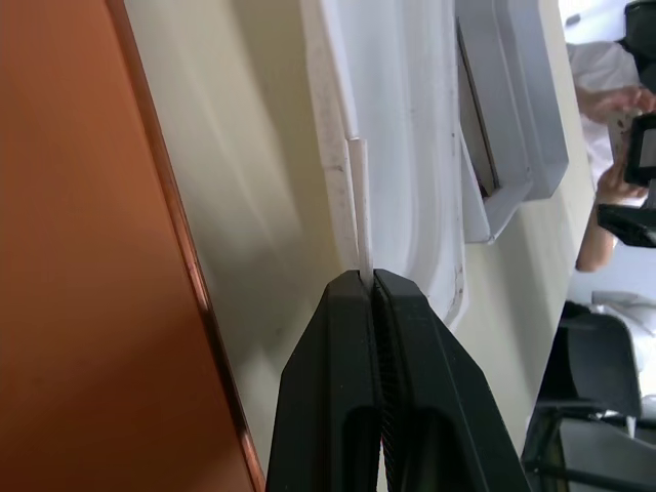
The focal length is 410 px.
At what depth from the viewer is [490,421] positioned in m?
0.06

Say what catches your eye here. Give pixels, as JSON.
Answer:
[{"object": "person", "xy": [615, 103]}]

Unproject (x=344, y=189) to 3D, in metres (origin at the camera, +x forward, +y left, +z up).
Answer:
(0.102, -0.004, 0.015)

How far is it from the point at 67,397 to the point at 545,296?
344 mm

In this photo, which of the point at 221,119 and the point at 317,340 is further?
the point at 221,119

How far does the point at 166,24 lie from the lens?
0.271 feet

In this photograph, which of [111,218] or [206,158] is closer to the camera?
[111,218]

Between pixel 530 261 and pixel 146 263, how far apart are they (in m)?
0.29

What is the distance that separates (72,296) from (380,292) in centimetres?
5.6

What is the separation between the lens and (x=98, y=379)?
0.07m

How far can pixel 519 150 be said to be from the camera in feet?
0.81

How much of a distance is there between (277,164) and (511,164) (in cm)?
19.7

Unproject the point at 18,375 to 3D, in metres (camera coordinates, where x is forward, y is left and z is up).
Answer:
(0.059, 0.045, -0.019)

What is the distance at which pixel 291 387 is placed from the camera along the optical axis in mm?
63

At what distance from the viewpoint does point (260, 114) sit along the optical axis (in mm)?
101

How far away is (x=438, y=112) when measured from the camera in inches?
6.52

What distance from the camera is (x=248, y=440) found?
0.261 ft
